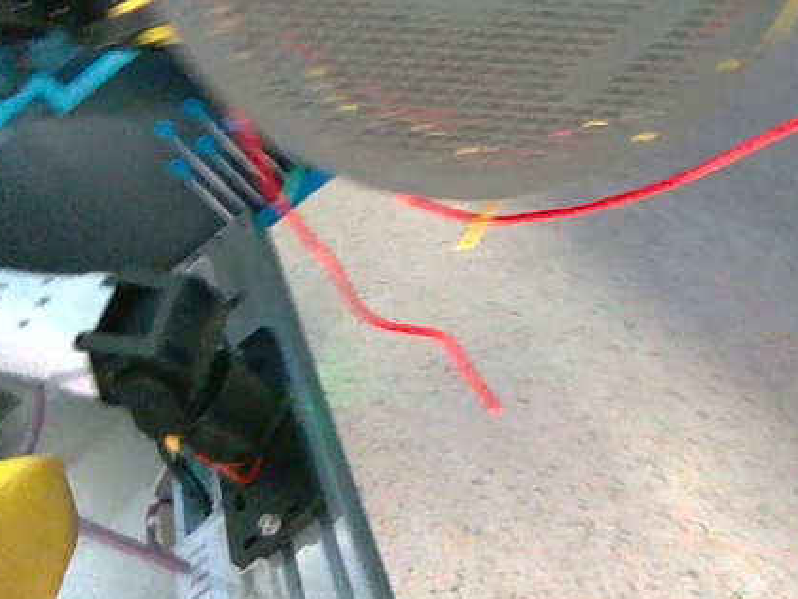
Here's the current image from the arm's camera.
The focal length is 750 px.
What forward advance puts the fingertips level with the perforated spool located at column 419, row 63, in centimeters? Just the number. 13.9
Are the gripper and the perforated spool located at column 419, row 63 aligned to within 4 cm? Yes.
